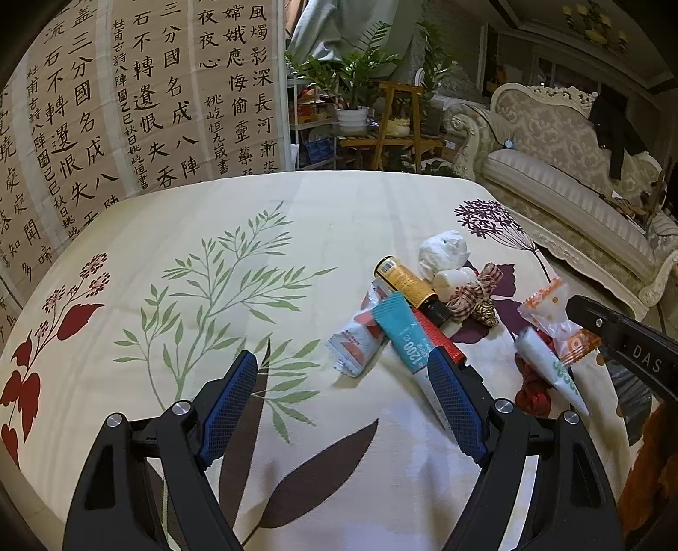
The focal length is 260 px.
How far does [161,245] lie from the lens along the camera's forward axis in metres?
0.269

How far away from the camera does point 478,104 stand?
1.861 m

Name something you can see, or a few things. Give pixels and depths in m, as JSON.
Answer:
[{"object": "floral tablecloth", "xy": [176, 204], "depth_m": 0.352}]

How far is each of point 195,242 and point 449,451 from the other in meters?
0.308

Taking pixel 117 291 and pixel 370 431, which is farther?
pixel 117 291

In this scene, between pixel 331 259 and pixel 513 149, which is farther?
pixel 513 149

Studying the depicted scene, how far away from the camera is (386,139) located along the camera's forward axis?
42.39 inches

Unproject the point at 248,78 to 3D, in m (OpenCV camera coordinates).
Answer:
(-0.320, -0.698, 0.693)

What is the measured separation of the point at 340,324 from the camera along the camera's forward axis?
0.189 metres

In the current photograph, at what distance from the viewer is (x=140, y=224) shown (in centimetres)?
31.6

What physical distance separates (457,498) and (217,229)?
0.337 meters

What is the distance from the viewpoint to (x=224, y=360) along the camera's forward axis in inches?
6.45

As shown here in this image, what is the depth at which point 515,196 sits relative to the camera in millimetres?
1217

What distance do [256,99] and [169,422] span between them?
3.340 ft

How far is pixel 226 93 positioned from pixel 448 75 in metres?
3.048

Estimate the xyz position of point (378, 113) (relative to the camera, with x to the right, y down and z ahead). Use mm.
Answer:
(185, -779, 1075)

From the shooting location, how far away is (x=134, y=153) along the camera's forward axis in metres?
0.572

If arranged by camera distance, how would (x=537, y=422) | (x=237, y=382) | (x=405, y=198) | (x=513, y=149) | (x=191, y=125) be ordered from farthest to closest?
(x=513, y=149) → (x=191, y=125) → (x=405, y=198) → (x=237, y=382) → (x=537, y=422)
